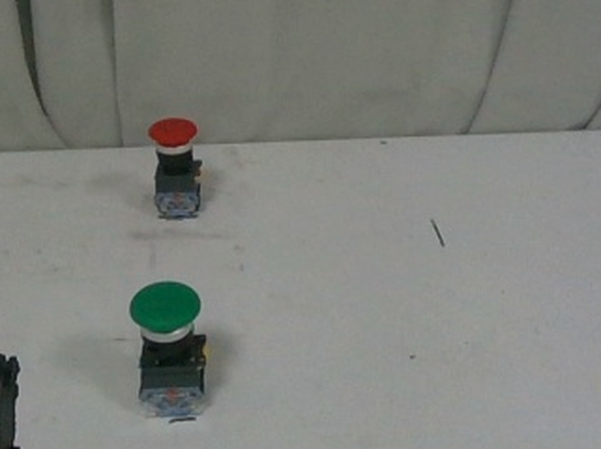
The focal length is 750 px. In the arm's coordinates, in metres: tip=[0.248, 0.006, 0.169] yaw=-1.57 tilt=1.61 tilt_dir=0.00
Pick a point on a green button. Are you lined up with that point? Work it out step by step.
Green button: at (165, 307)
Where the gripper would land, going straight down: below the picture
Offset right in the picture ≈ -0.048 m
Offset up in the picture ≈ 0.244 m
Picture right, in the arm's axes = (cos(yaw), sin(yaw)) = (cos(-1.57), sin(-1.57)) = (0.001, -1.000)
Picture up, in the arm's axes = (-sin(yaw), cos(yaw)) = (1.000, 0.001)
Move = offset right · picture right + offset up · picture up = -0.048 · (0.001, -1.000) + 0.244 · (1.000, 0.001) = (0.244, 0.048) m
New position = tip + move = (0.248, 0.006) + (0.244, 0.048) = (0.492, 0.054) m
Length of the move = √(0.244² + 0.048²) = 0.249 m
Lined up (within 0.02 m)? 0.249 ≥ 0.02, so no
